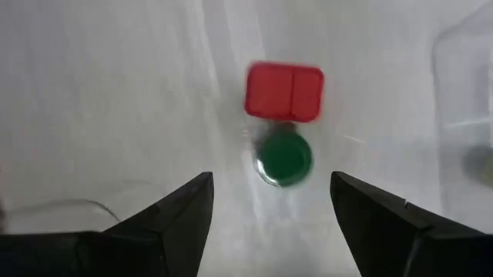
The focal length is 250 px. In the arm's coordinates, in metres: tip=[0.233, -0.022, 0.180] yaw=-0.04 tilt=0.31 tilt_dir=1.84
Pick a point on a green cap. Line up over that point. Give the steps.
Green cap: at (284, 157)
Spot straight below the gripper: (274, 156)
Gap right in the picture ~ 0.008 m
Gap up in the picture ~ -0.001 m
Picture right, in the arm's axes = (cos(yaw), sin(yaw)) = (cos(-0.04), sin(-0.04)) = (0.999, -0.040)
Picture up, in the arm's axes = (-sin(yaw), cos(yaw)) = (0.040, 0.999)
Move = gap right * picture right + gap up * picture up = 0.008 * (0.999, -0.040) + (-0.001) * (0.040, 0.999) = (0.008, -0.001) m
New position = tip + move = (0.233, -0.022) + (0.008, -0.001) = (0.241, -0.023) m
Length of the move = sqrt(0.008**2 + (-0.001)**2) = 0.008 m
Lined up to begin with (within 0.02 m)? 0.008 < 0.02, so yes
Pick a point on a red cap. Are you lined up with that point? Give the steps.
Red cap: at (284, 92)
Spot straight below the gripper: (274, 156)
Gap right in the picture ~ 0.008 m
Gap up in the picture ~ 0.051 m
Picture right, in the arm's axes = (cos(yaw), sin(yaw)) = (cos(-0.04), sin(-0.04)) = (0.999, -0.040)
Picture up, in the arm's axes = (-sin(yaw), cos(yaw)) = (0.040, 0.999)
Move = gap right * picture right + gap up * picture up = 0.008 * (0.999, -0.040) + 0.051 * (0.040, 0.999) = (0.010, 0.051) m
New position = tip + move = (0.233, -0.022) + (0.010, 0.051) = (0.243, 0.029) m
Length of the move = sqrt(0.010**2 + 0.051**2) = 0.052 m
Lined up (within 0.02 m)? 0.052 >= 0.02, so no
